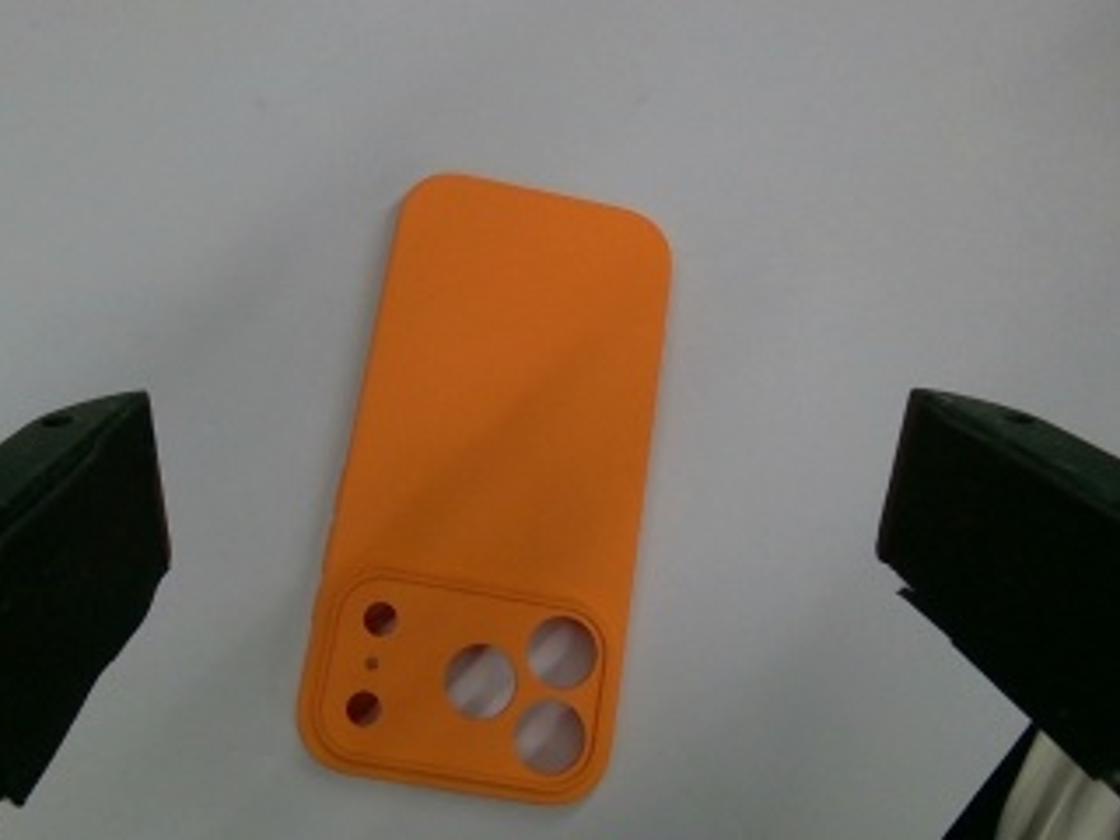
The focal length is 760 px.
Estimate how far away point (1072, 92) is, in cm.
24.4
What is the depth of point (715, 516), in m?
0.203
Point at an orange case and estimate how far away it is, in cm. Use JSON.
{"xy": [484, 537], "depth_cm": 18.4}
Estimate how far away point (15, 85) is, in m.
0.208
